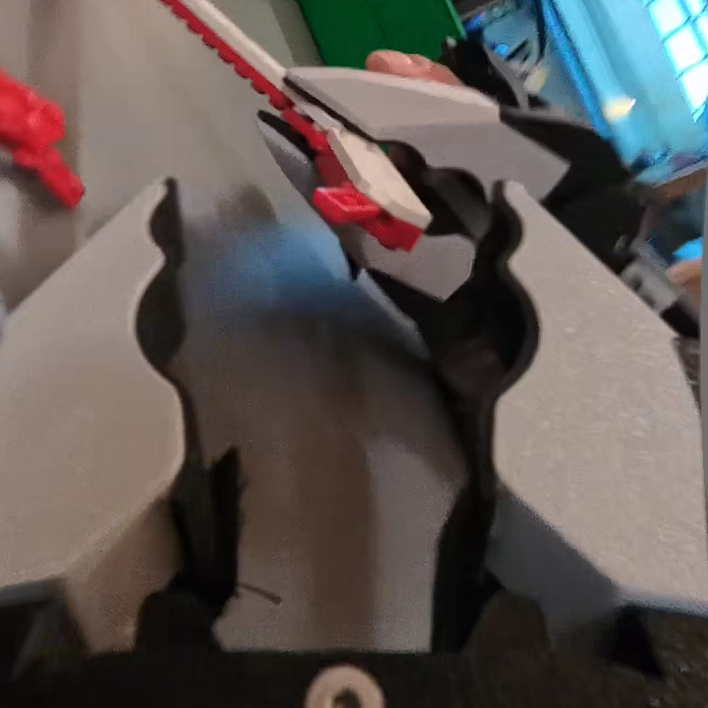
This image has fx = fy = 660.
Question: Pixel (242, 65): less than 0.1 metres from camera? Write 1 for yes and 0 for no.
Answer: 0

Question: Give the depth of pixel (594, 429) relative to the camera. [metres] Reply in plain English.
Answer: Pixel (594, 429) lies at roughly 0.080 metres from the camera.

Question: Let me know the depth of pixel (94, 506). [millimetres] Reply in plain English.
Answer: The camera sees pixel (94, 506) at a depth of 71 millimetres.

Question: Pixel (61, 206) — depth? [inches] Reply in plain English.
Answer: The range from the camera to pixel (61, 206) is 6.5 inches.

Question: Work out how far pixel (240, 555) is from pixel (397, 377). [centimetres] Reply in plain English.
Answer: In the real scene, pixel (240, 555) and pixel (397, 377) are separated by 19.2 centimetres, point to point.

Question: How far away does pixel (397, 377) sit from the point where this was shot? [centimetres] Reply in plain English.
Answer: Pixel (397, 377) lies at roughly 36.8 centimetres from the camera.

